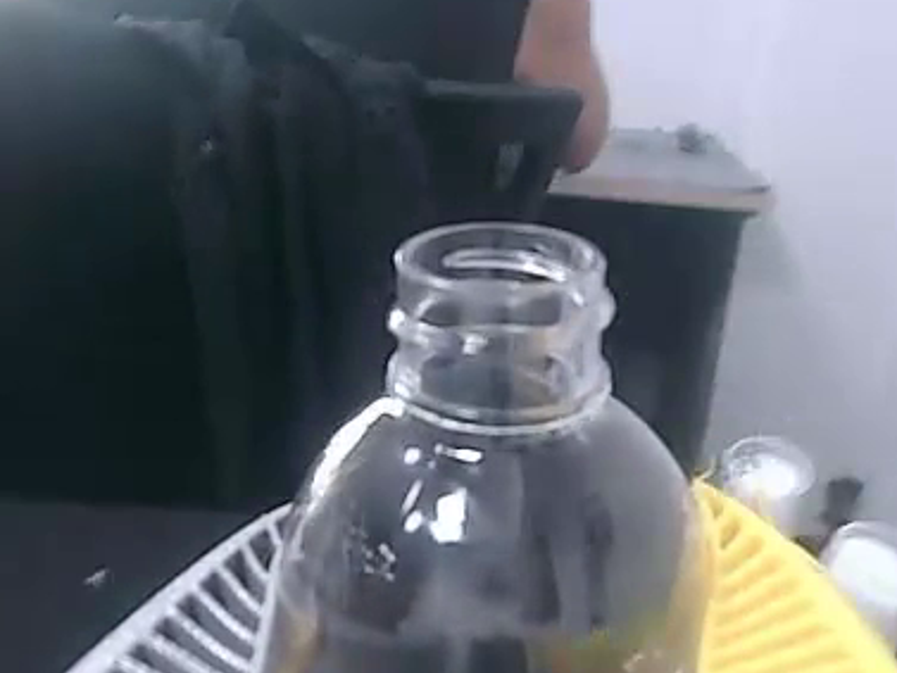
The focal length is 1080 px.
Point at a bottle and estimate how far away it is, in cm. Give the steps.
Pixel: (496, 564)
Edge pixels: (277, 569), (707, 569)
Apparent size = 707 − 277 = 430 px
Actual size ≈ 4.2 cm
Distance from the camera = focal length × actual size / apparent size = 1080 × 4.2 / 430 = 10.5 cm
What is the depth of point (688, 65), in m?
1.989
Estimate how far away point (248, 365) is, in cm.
61.3
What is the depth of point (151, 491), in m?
0.648
